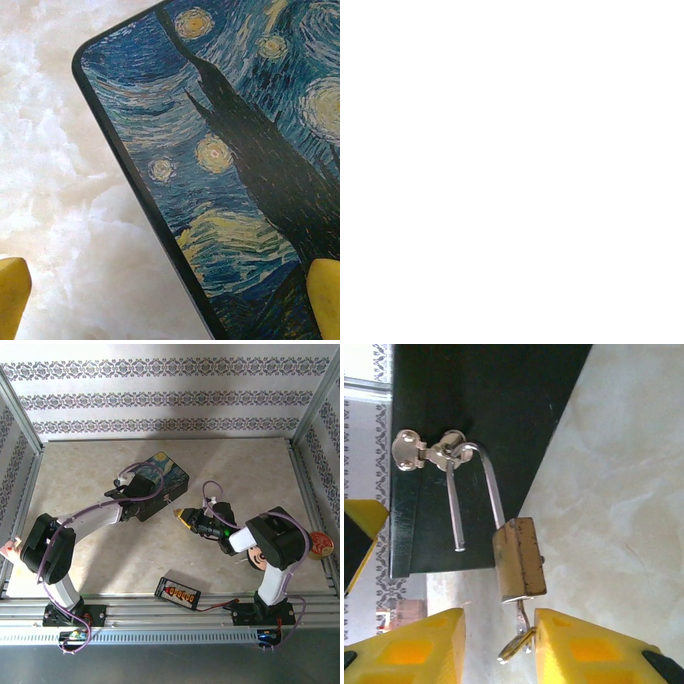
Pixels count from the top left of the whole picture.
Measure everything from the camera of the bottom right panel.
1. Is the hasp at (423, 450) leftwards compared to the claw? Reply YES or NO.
YES.
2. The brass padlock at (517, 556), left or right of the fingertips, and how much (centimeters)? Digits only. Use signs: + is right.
0.6
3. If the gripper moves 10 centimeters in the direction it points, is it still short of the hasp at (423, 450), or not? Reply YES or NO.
NO.
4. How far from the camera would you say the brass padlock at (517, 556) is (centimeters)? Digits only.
8.6
